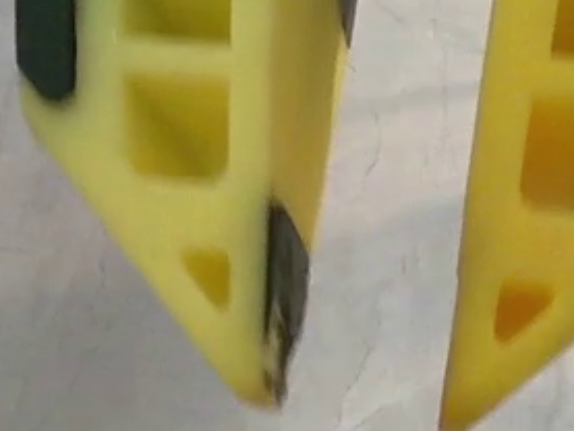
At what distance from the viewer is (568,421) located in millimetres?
300

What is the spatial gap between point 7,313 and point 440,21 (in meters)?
0.33

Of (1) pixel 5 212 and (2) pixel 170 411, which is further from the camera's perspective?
(1) pixel 5 212

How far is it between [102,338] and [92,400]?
1.37 inches

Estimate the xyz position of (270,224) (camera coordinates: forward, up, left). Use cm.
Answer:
(7.8, -0.1, 0.2)

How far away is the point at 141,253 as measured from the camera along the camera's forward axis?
8.0 centimetres

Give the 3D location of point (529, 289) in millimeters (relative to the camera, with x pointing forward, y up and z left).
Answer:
(74, -7, -22)

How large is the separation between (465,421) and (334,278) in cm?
29.7

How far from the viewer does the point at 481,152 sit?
0.239 ft

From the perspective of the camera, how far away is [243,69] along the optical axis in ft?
0.25

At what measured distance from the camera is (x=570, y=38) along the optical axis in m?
0.08

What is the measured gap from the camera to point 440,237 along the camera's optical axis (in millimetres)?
386

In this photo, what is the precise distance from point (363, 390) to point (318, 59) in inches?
9.53

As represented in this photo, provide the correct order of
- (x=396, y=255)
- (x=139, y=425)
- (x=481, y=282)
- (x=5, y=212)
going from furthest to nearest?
(x=5, y=212) > (x=396, y=255) > (x=139, y=425) > (x=481, y=282)

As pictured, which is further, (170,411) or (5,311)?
(5,311)

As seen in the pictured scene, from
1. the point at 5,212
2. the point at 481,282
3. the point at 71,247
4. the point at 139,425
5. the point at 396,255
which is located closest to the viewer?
the point at 481,282

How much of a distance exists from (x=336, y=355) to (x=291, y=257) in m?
0.26

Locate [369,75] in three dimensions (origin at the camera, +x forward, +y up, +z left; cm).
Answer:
(50.0, 8.3, -5.1)

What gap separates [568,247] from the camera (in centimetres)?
7.2

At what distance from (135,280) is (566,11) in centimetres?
33.3

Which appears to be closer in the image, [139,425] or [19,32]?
[19,32]

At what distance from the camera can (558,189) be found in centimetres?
8.3

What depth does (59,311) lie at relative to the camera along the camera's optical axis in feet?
1.25
